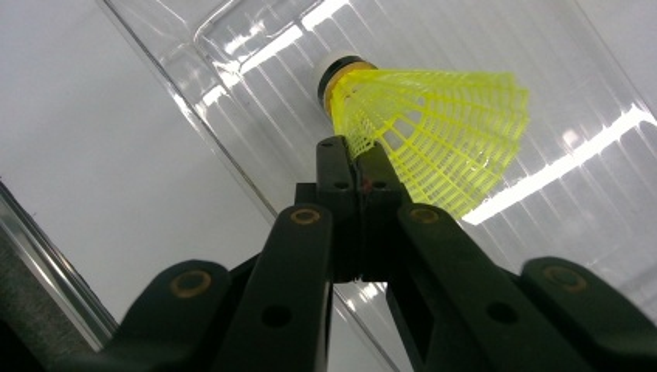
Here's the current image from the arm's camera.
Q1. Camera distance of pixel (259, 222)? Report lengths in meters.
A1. Pixel (259, 222) sits about 0.165 meters away.

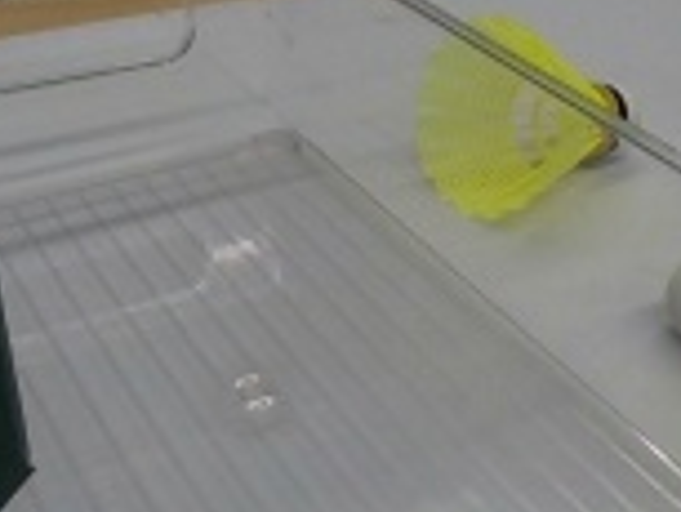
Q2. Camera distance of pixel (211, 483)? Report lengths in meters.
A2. Pixel (211, 483) sits about 0.224 meters away.

